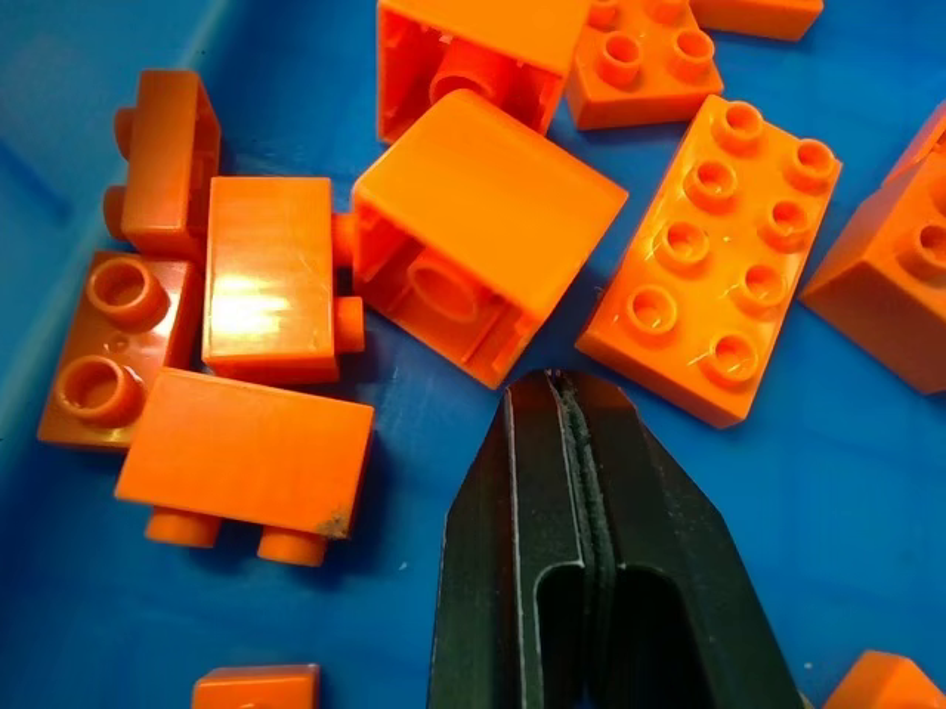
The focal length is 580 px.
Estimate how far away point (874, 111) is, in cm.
14.2
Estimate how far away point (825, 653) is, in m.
0.097
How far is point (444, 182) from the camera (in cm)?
8.5
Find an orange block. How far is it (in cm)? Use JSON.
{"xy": [482, 242], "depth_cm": 8.2}
